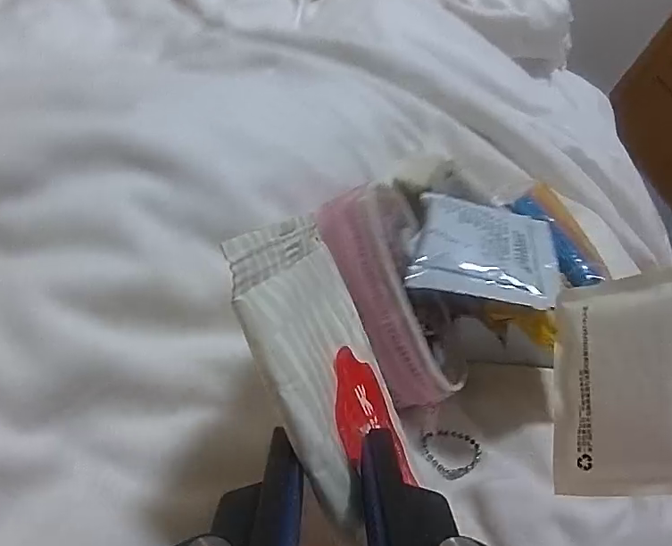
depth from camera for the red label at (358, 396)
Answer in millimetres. 132 millimetres
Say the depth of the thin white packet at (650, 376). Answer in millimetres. 160 millimetres
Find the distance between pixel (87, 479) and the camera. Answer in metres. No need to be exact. 0.12 metres
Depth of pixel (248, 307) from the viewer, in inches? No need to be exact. 4 inches
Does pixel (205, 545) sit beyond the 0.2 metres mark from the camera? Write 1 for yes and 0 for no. 0
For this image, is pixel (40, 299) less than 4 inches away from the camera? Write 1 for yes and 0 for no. 0
